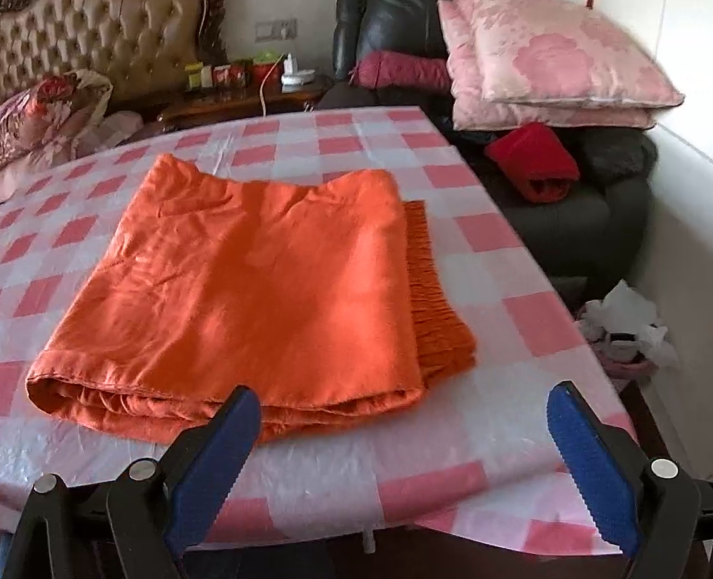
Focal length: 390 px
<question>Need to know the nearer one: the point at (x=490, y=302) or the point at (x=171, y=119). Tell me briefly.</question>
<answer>The point at (x=490, y=302) sits closer.</answer>
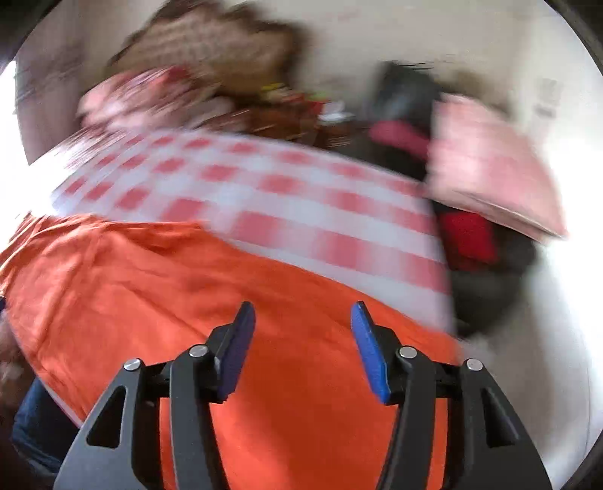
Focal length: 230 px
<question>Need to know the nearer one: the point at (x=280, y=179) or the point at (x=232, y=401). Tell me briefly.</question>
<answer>The point at (x=232, y=401) sits closer.</answer>
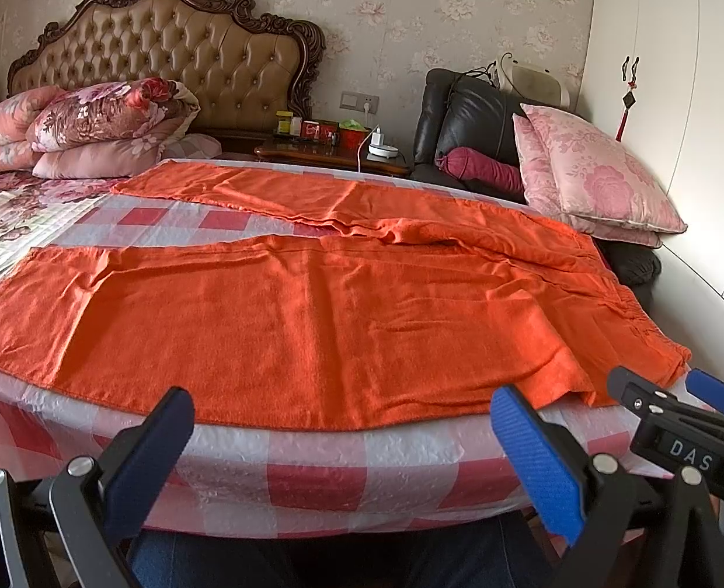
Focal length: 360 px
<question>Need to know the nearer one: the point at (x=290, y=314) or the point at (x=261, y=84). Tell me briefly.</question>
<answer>The point at (x=290, y=314) sits closer.</answer>
